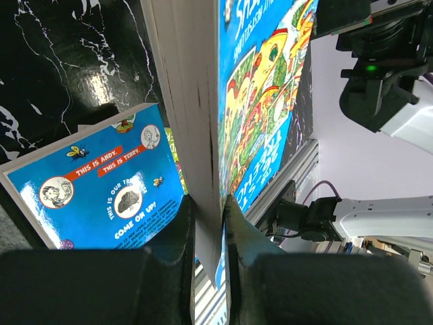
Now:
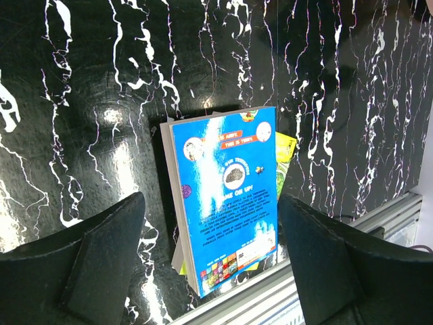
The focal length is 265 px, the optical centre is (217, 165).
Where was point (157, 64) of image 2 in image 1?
out of view
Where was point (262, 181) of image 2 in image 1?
[166, 192]
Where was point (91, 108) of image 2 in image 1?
out of view
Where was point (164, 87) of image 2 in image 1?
out of view
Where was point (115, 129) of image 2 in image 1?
out of view
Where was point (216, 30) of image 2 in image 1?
[43, 10]
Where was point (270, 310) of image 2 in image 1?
[212, 300]
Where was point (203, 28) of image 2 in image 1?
[21, 10]
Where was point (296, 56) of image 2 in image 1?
hidden
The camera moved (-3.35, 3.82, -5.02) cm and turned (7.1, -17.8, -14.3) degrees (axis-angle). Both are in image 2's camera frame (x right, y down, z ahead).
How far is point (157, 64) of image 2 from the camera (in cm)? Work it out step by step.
Match in image 1: out of view, so can't triangulate
Depth by eye ~ 26.8 cm
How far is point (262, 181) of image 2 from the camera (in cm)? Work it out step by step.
Match in image 1: (166, 192)
Lens distortion: small
With the camera's turn undone = (166, 192) rotated by (-7.1, 17.8, 14.3) degrees = (239, 222)
Shift in y = 222 - 181 = 41 px
Pixels from centre = 222 - 165 = 57 px
Depth = (focal length * move down - pixels from centre * move ahead) / shift = (265 * 3.82 - 57 * (-5.02)) / 41 = (1012.3 - (-286.14)) / 41 = 1298.44 / 41 = 31.7 cm
